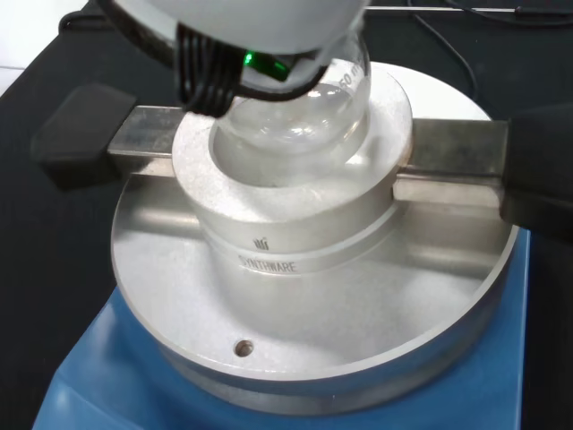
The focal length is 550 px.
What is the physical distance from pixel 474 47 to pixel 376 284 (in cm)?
26.7

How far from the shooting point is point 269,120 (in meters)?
0.16

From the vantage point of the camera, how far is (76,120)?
203mm

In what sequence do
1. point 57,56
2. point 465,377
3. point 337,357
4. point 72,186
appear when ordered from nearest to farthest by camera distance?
point 337,357, point 465,377, point 72,186, point 57,56

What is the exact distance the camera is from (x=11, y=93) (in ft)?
1.44

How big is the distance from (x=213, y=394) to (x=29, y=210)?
0.758ft

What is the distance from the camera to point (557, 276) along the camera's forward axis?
0.848 ft

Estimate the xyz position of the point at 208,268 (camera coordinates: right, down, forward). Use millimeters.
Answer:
(-27, 17, 181)

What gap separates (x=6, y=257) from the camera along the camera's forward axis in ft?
1.08

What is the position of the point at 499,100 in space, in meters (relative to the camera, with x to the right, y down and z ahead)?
(0.128, -0.071, 0.337)

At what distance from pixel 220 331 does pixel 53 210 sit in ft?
0.74

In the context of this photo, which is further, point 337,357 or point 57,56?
point 57,56

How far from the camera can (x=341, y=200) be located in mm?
155

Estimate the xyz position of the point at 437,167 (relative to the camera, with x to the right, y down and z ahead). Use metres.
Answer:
(0.044, -0.014, 0.161)

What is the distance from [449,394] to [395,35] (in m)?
0.29

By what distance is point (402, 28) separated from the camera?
15.81 inches

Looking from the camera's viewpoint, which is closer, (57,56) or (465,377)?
(465,377)

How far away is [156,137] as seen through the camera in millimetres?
192

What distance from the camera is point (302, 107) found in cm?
15.4

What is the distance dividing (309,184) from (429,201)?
3.7cm

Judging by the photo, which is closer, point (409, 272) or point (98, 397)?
point (409, 272)

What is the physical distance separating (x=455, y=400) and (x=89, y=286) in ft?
0.69

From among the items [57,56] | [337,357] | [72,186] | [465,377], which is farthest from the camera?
[57,56]
